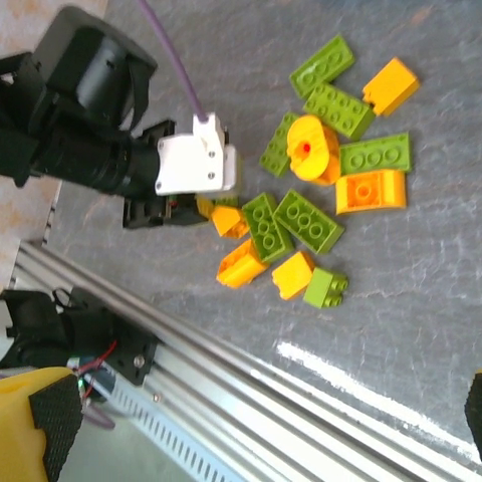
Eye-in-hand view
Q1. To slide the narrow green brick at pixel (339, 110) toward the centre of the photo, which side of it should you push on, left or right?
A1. Right

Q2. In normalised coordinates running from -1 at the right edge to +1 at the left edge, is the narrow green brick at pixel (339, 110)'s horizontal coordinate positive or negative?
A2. Negative

